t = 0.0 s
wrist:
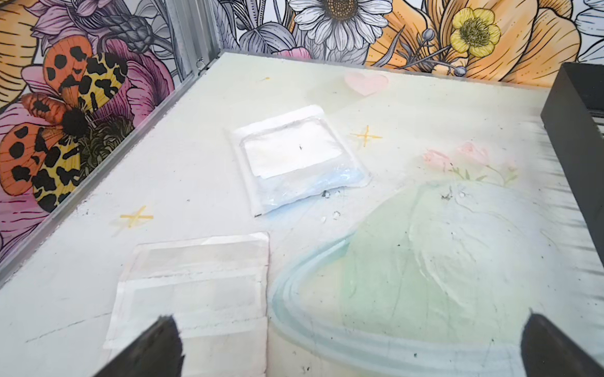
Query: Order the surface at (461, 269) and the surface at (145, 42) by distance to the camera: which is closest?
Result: The surface at (461, 269)
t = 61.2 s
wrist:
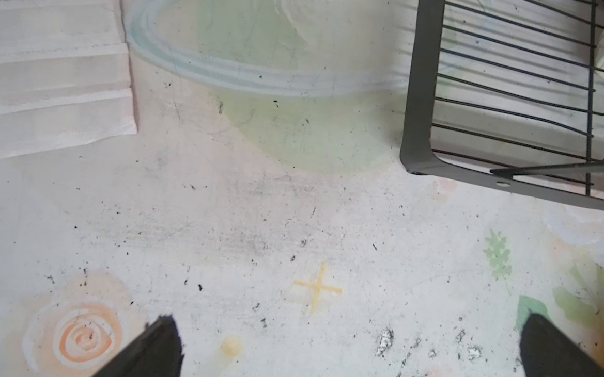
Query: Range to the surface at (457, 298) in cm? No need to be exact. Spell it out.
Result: Twenty-six centimetres
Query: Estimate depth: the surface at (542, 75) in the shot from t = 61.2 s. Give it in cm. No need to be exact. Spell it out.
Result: Twenty-six centimetres
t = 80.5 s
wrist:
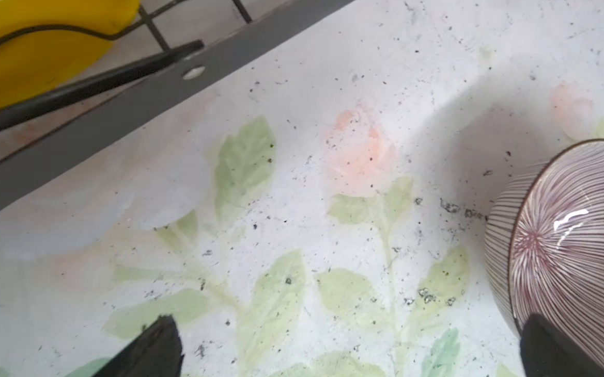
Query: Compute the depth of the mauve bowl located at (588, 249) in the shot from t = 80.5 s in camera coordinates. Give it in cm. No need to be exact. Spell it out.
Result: Twenty centimetres
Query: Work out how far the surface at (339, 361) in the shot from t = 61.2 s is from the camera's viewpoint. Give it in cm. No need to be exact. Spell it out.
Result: Twenty-five centimetres
